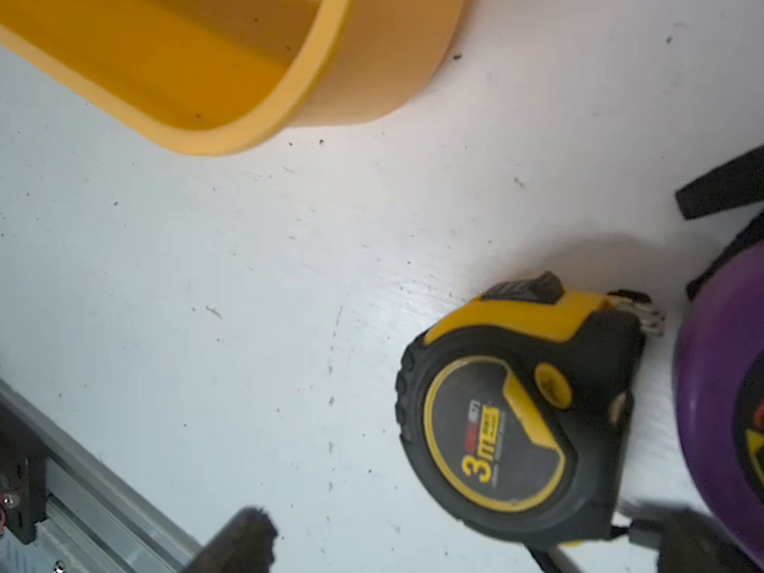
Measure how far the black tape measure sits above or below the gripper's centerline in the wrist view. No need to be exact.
9 mm up
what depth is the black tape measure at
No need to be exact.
119 mm
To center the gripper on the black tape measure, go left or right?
Right
